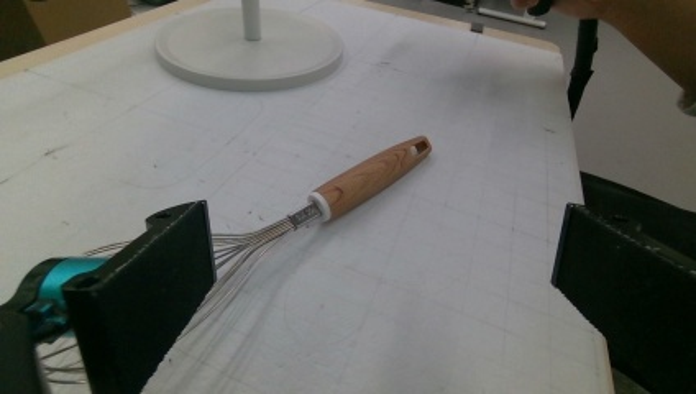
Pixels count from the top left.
**Question:** How far is the point at column 467, row 242 beyond the point at column 560, row 271 as seen from the camera?
**Answer:** Around 14 cm.

**Question:** Let me know the depth of the point at column 104, row 178.
**Answer:** Around 24 cm.

**Question:** Say which is nearer to the lens: the whisk at column 370, row 174 or the point at column 588, row 242.
**Answer:** The point at column 588, row 242.

